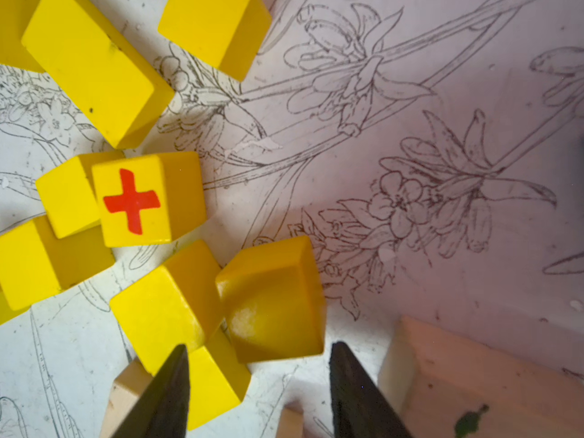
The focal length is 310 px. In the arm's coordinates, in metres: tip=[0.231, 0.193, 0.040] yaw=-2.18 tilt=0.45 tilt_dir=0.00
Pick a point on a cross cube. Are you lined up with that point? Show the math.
Cross cube: pixel (147, 189)
Where the gripper would land: (264, 353)
Gap right in the picture ≈ -0.041 m
Gap up in the picture ≈ 0.050 m
Picture right, in the arm's axes = (cos(yaw), sin(yaw)) = (cos(-2.18), sin(-2.18)) = (-0.572, -0.820)
Picture up, in the arm's axes = (-sin(yaw), cos(yaw)) = (0.820, -0.572)
Move = gap right * picture right + gap up * picture up = -0.041 * (-0.572, -0.820) + 0.050 * (0.820, -0.572) = (0.064, 0.005) m
New position = tip + move = (0.231, 0.193) + (0.064, 0.005) = (0.295, 0.198) m
Length of the move = sqrt(0.064^2 + 0.005^2) = 0.064 m
Lined up (within 0.02 m)? 0.064 >= 0.02, so no
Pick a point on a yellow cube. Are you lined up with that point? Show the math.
Yellow cube: pixel (217, 16)
Where the gripper would land: (264, 353)
Gap right in the picture ≈ -0.016 m
Gap up in the picture ≈ 0.100 m
Picture right, in the arm's axes = (cos(yaw), sin(yaw)) = (cos(-2.18), sin(-2.18)) = (-0.572, -0.820)
Picture up, in the arm's axes = (-sin(yaw), cos(yaw)) = (0.820, -0.572)
Move = gap right * picture right + gap up * picture up = -0.016 * (-0.572, -0.820) + 0.100 * (0.820, -0.572) = (0.091, -0.044) m
New position = tip + move = (0.231, 0.193) + (0.091, -0.044) = (0.322, 0.149) m
Length of the move = sqrt(0.091^2 + (-0.044)^2) = 0.101 m
Lined up (within 0.02 m)? 0.101 >= 0.02, so no
